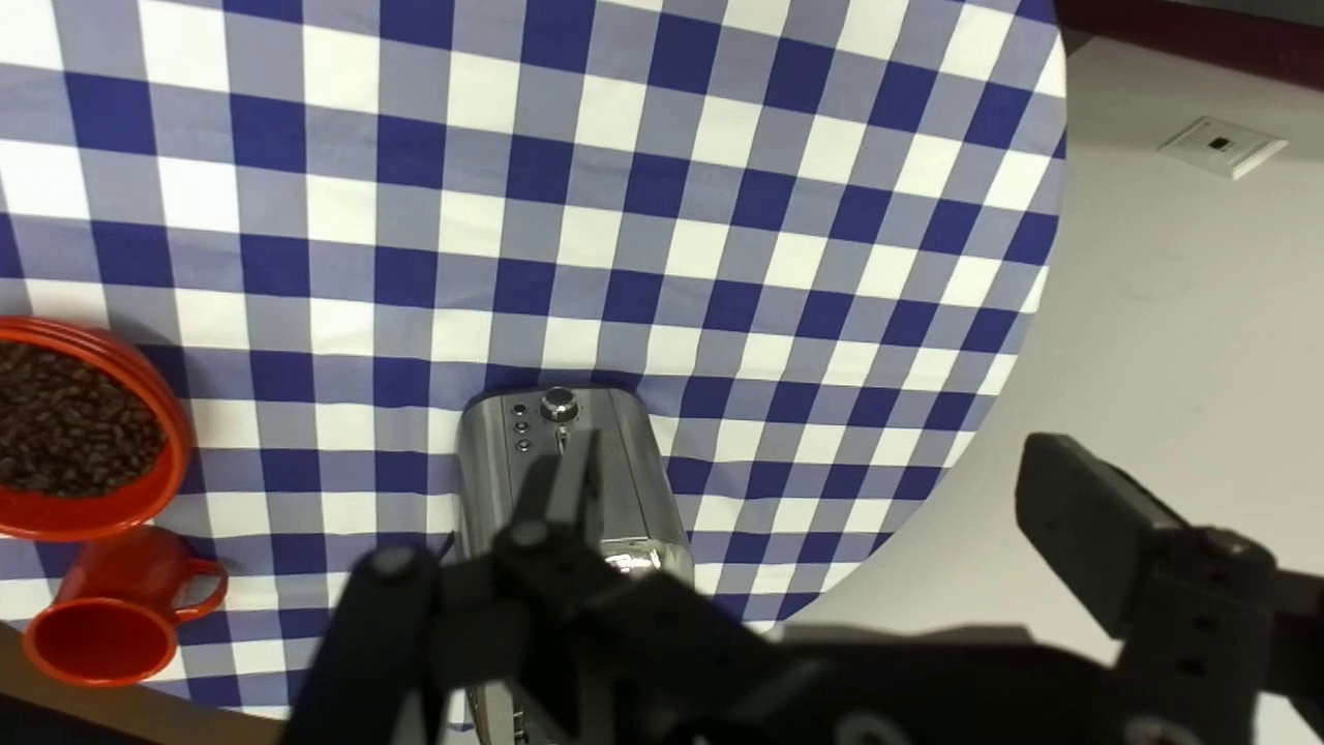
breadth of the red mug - 3.6 inches
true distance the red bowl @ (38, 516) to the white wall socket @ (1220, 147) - 49.0 inches
